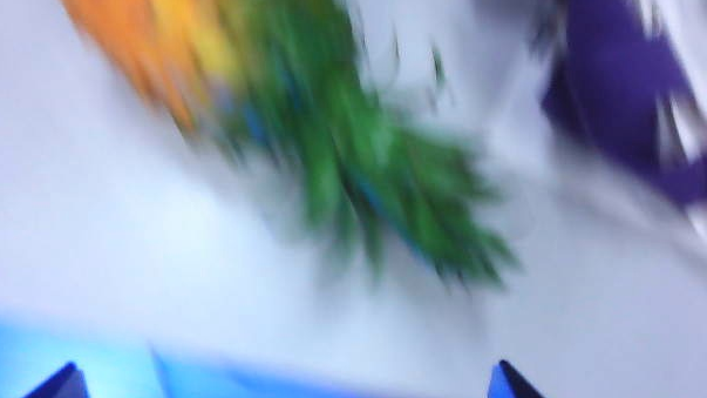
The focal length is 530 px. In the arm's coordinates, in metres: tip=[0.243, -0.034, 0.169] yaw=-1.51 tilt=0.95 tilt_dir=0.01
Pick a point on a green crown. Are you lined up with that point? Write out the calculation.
Green crown: at (391, 188)
Spot straight below the gripper: (296, 379)
Offset right in the image: about 0.034 m
Offset up in the image: about 0.068 m
Image right, in the arm's axes = (cos(yaw), sin(yaw)) = (cos(-1.51), sin(-1.51)) = (0.061, -0.998)
Image up, in the arm's axes = (-sin(yaw), cos(yaw)) = (0.998, 0.061)
Move = offset right * image right + offset up * image up = 0.034 * (0.061, -0.998) + 0.068 * (0.998, 0.061) = (0.070, -0.030) m
Target = tip + move = (0.243, -0.034) + (0.070, -0.030) = (0.313, -0.064) m
Length of the move = sqrt(0.070^2 + (-0.030)^2) = 0.076 m
Lined up (within 0.02 m)? 0.076 >= 0.02, so no
